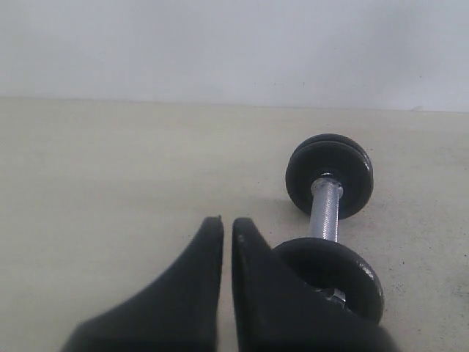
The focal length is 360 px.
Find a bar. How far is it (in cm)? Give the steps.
Position in the image: (327, 213)
Opposite edges: (311, 208), (338, 209)
Size in the image = sqrt((338 - 311)^2 + (209 - 208)^2) = 27 px
Real size ≈ 2.5 cm
Depth = focal length * real size / size in the image = 360 * 2.5 / 27 = 33.3 cm
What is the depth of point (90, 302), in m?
0.308
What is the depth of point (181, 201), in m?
0.427
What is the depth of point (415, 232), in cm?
39.7
